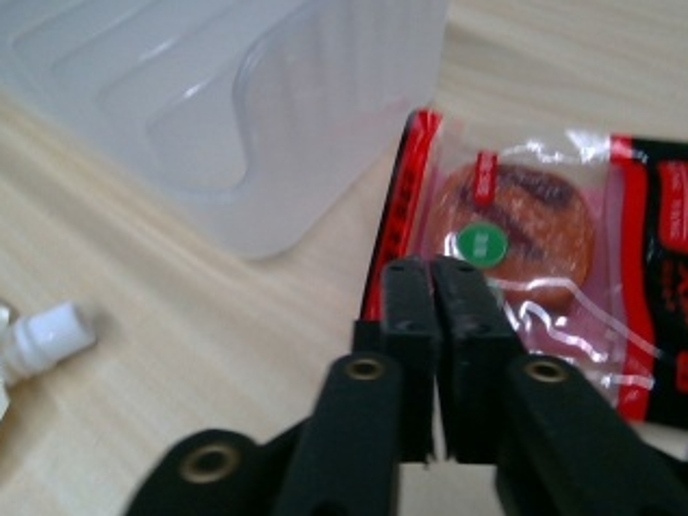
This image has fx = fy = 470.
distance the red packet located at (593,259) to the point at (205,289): 14.3 cm
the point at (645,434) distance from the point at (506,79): 17.2 cm
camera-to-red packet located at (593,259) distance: 15.7 cm
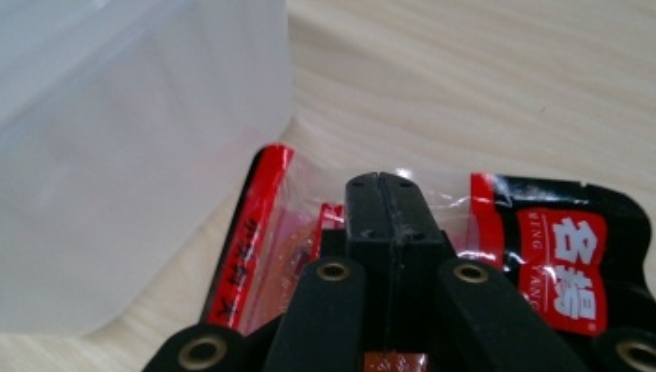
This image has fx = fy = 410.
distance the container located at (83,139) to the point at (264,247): 5.9 cm
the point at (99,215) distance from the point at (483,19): 20.6 cm
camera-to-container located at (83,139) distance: 9.2 cm
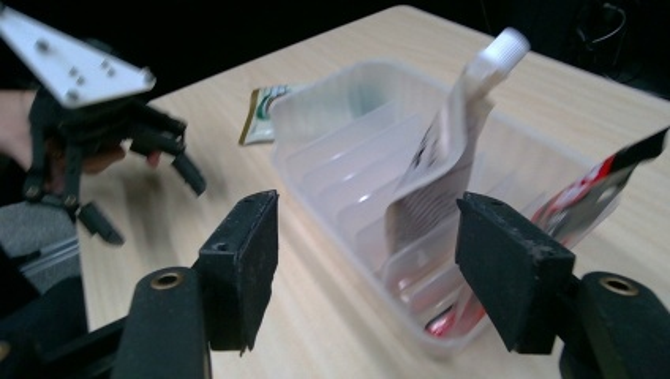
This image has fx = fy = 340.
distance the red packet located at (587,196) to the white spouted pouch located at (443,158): 7.4 cm
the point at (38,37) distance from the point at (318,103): 20.4 cm
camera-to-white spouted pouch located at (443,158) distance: 15.7 cm
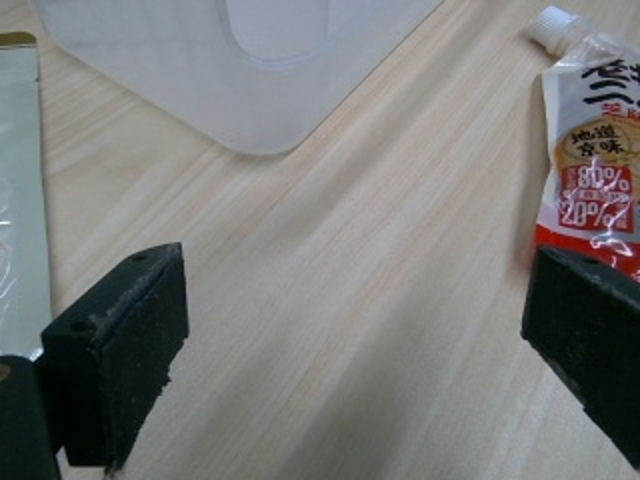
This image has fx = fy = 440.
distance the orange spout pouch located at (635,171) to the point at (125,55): 19.5 cm
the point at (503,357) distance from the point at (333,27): 12.0 cm
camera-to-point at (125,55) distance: 15.7 cm
